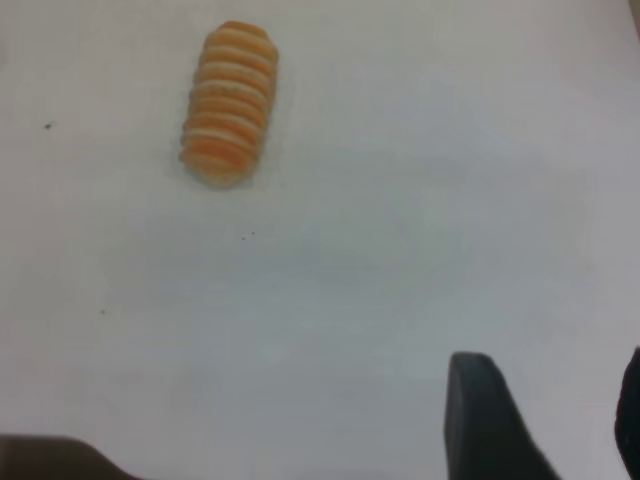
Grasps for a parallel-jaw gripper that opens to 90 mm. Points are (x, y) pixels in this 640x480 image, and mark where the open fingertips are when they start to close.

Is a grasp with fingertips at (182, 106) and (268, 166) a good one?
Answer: Yes

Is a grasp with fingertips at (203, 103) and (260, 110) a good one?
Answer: No

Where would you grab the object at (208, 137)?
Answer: [[180, 100], [283, 113]]

